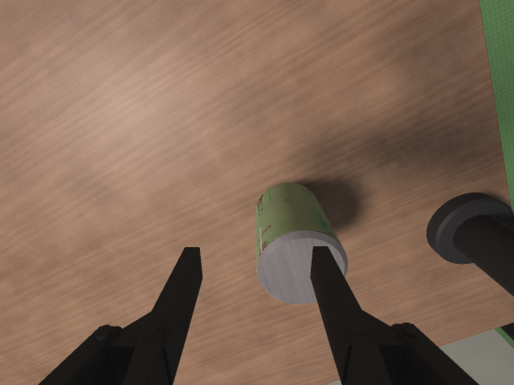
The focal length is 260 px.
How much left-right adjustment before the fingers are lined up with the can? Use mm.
27 mm to the right
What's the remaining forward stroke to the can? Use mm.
55 mm
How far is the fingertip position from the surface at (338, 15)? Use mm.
230 mm
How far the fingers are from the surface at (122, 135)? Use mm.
218 mm
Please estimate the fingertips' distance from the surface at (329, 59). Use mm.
209 mm
